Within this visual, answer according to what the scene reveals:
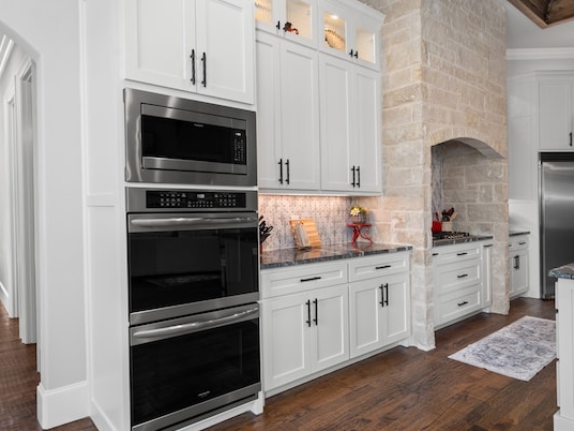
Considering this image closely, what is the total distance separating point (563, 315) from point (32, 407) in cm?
318

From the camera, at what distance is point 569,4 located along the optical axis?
14.4 feet

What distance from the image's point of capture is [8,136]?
4.81 meters

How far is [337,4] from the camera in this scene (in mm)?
3500

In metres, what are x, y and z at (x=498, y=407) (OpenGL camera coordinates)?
(1.29, -1.17, -2.58)

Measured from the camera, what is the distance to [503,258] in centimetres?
457

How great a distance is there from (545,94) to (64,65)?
552 cm

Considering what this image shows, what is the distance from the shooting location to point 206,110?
7.66ft

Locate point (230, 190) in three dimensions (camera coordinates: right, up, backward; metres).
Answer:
(-0.32, 0.14, -2.44)

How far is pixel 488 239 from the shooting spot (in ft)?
15.0

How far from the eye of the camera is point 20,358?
3589 mm

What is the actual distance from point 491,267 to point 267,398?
3050 mm

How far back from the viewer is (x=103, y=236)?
233cm

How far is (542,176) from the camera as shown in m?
5.40

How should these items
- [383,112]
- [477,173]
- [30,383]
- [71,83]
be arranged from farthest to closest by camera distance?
[477,173]
[383,112]
[30,383]
[71,83]

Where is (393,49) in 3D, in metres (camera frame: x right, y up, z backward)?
(0.95, 1.48, -3.78)

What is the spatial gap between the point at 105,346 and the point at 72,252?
64cm

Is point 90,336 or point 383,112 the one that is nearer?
point 90,336

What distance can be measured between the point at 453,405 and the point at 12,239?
4688mm

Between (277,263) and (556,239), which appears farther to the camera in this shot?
(556,239)

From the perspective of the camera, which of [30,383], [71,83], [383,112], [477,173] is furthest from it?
[477,173]

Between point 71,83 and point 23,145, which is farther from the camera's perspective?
point 23,145

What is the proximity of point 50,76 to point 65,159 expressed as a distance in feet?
1.60
